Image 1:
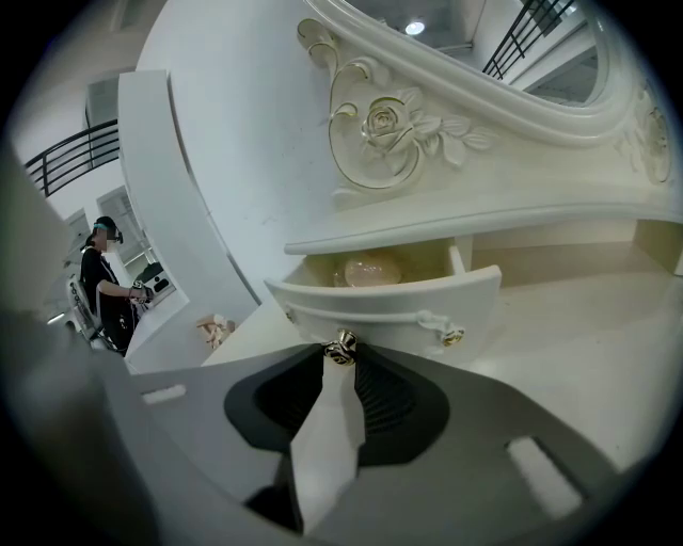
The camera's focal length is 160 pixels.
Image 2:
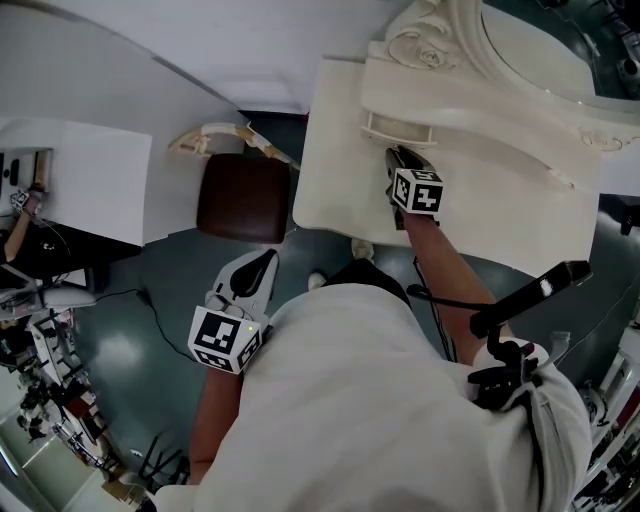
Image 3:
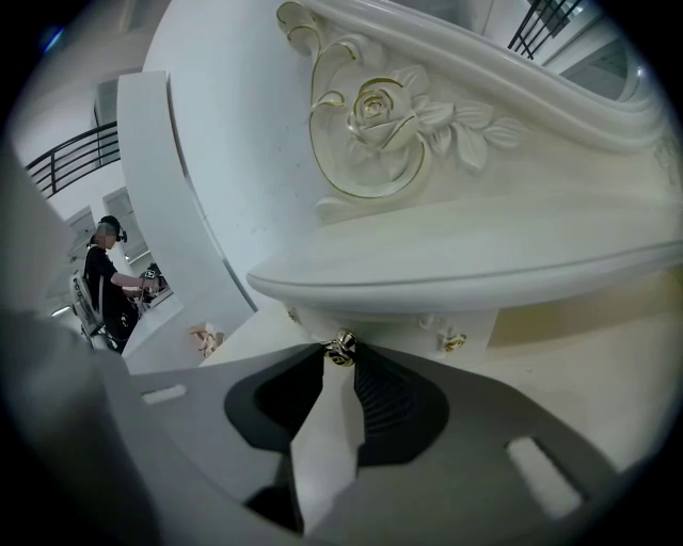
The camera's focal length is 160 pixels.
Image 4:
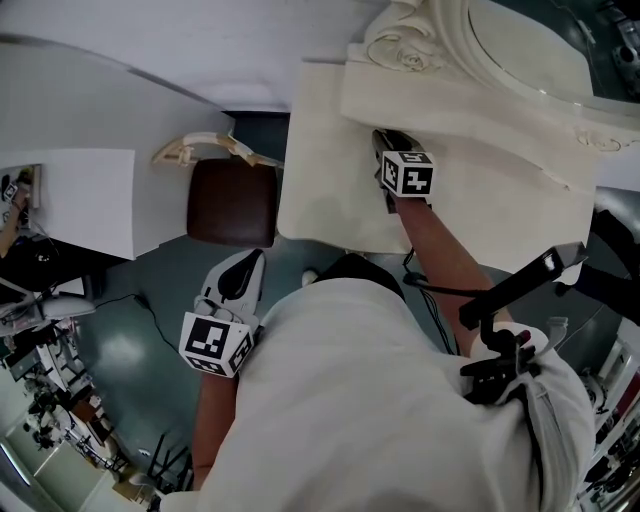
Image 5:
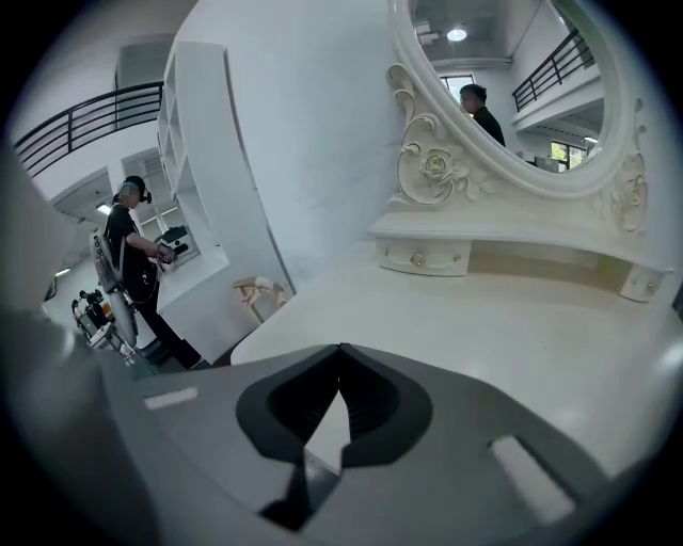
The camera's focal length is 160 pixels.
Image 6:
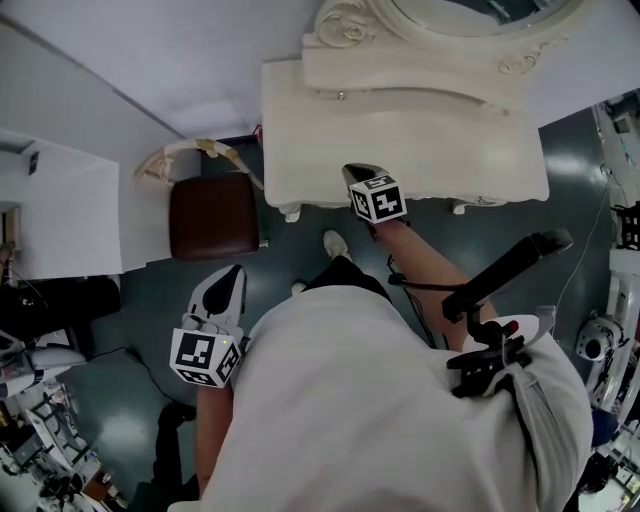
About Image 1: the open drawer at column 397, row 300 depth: 9cm
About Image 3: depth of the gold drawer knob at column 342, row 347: 10cm
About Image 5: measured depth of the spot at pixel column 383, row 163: 38cm
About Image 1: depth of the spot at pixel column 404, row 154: 18cm
